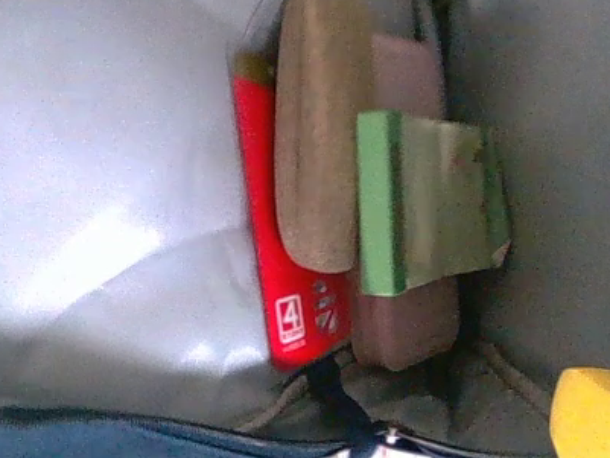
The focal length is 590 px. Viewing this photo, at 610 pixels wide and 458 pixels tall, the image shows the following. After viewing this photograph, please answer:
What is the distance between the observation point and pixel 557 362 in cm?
30.0

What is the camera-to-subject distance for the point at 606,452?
0.287ft

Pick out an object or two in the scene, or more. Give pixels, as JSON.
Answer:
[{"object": "pink slab", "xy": [406, 318]}, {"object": "red packet", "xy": [286, 286]}]

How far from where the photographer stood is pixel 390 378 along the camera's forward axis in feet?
1.074

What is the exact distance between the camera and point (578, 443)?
3.70 inches
